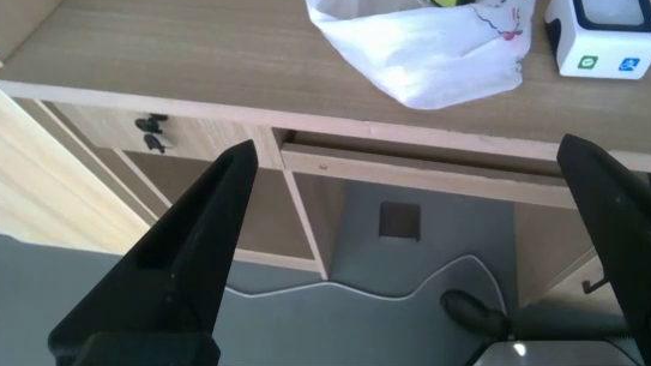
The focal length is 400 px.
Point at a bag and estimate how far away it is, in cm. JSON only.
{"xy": [419, 28], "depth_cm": 36.9}
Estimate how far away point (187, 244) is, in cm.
8.8
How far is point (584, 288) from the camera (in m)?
0.775
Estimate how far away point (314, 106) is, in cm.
42.8
